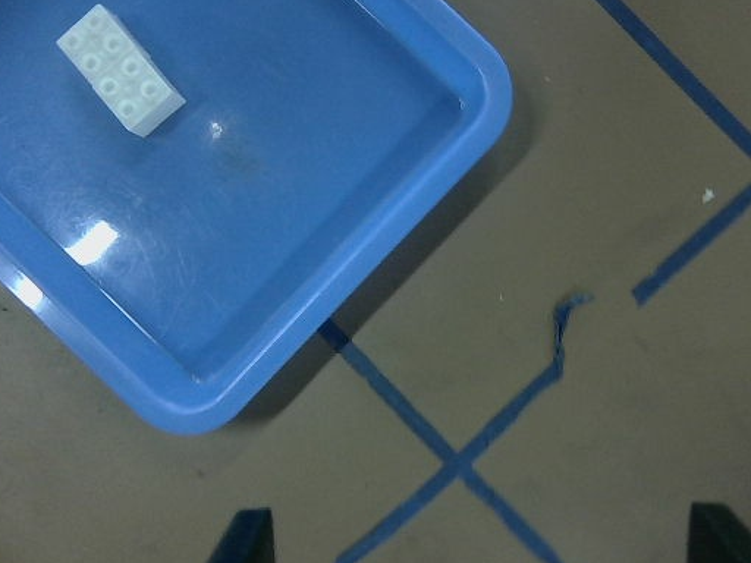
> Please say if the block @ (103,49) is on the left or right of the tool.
left
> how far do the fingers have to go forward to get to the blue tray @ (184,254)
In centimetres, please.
approx. 22.9 centimetres
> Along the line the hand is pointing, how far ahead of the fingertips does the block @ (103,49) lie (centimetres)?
approx. 22.2 centimetres
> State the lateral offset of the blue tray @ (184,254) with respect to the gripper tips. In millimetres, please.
left by 150 millimetres
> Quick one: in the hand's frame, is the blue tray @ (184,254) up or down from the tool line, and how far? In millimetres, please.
up by 49 millimetres
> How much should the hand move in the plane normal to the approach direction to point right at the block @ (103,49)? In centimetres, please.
left by 18.8 centimetres; up by 16.1 centimetres
